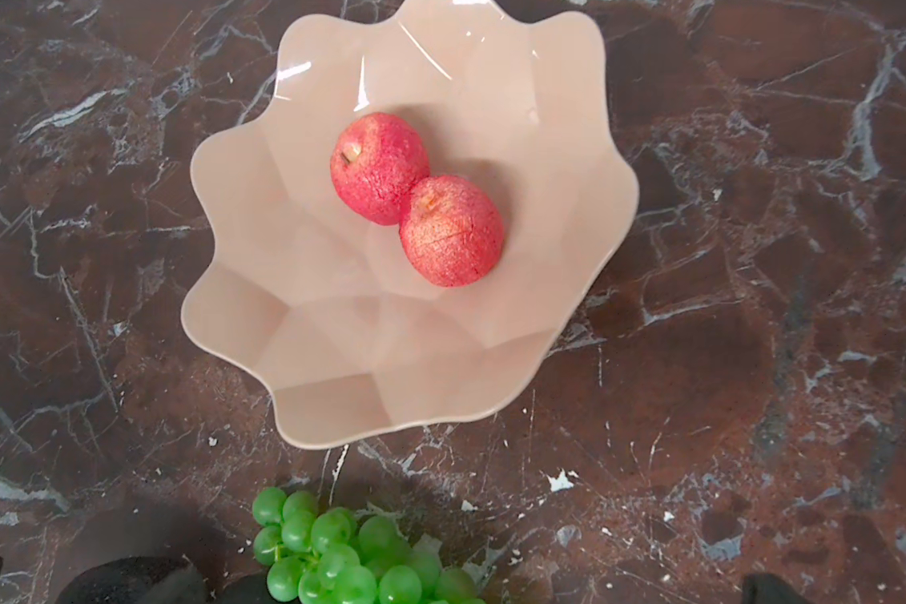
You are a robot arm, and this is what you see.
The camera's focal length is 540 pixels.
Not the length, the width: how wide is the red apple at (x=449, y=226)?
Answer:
53 mm
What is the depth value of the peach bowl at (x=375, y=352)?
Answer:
307 mm
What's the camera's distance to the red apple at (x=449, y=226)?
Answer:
279 mm
